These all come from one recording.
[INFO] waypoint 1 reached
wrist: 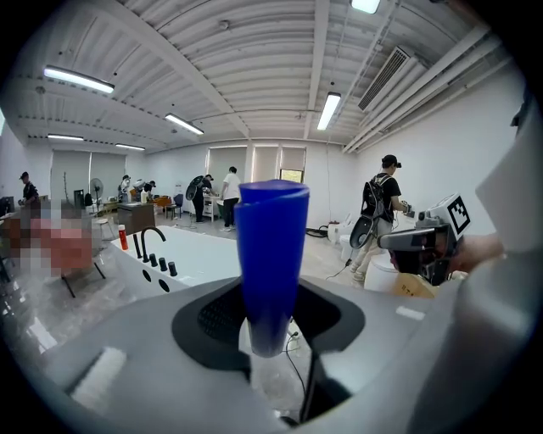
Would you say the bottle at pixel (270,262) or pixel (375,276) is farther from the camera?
pixel (375,276)
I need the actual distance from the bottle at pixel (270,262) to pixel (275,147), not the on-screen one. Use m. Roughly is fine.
approximately 4.5 metres
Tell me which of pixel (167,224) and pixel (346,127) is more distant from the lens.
pixel (167,224)
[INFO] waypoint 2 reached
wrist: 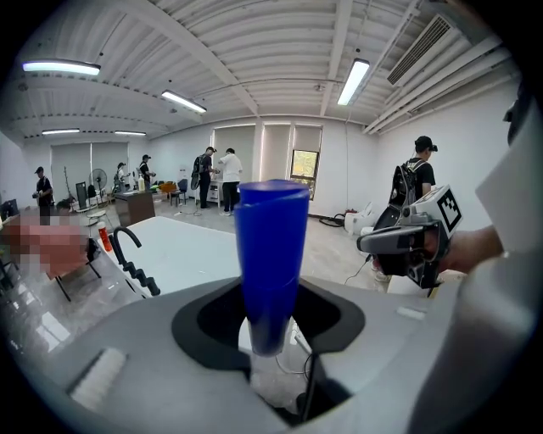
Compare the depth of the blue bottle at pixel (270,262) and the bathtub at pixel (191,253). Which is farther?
the bathtub
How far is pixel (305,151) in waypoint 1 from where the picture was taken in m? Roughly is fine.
approximately 3.8 metres
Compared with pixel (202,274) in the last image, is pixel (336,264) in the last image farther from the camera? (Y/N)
Y
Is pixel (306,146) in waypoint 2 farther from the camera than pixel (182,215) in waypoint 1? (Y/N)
N
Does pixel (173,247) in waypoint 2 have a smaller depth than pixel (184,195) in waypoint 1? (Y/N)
Y
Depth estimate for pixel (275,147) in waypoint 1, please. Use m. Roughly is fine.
approximately 3.9 metres
